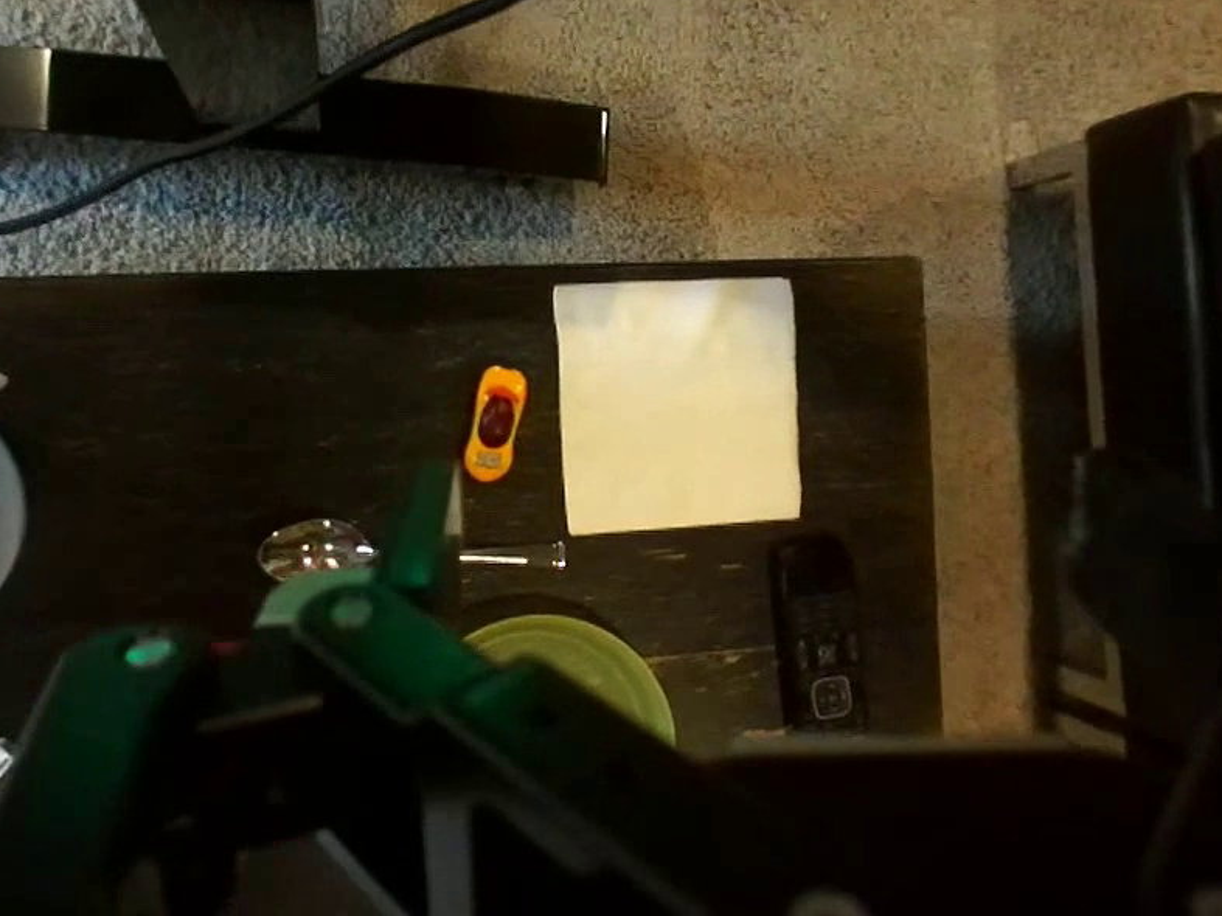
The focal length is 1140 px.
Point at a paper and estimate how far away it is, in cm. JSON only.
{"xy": [680, 440], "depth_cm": 76.7}
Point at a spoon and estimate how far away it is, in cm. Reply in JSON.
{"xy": [315, 545], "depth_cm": 71.4}
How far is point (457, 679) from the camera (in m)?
0.100
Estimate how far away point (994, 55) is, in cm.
125.7
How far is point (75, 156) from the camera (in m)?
1.095
